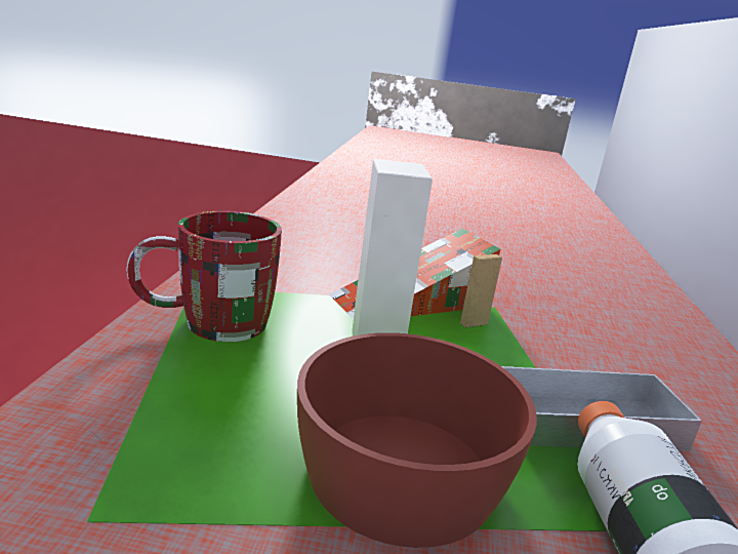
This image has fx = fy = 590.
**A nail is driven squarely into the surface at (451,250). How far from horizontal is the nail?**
around 67 deg

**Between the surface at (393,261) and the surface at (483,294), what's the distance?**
around 5.8 in

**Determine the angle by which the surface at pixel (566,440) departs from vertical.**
around 0 deg

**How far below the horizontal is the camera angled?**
around 22 deg

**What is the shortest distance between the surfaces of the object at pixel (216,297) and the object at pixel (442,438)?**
around 4.7 in

